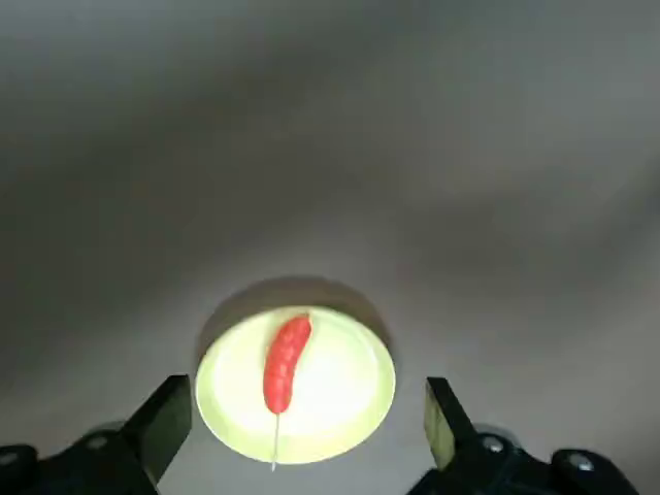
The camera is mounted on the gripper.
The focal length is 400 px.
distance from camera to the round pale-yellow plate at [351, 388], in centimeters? 40.8 centimeters
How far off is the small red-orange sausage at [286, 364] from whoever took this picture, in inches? 14.6 inches
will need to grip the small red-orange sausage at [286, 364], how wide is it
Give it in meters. 0.029 meters
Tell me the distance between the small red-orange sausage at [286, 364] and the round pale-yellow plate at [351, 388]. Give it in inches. 3.2 inches
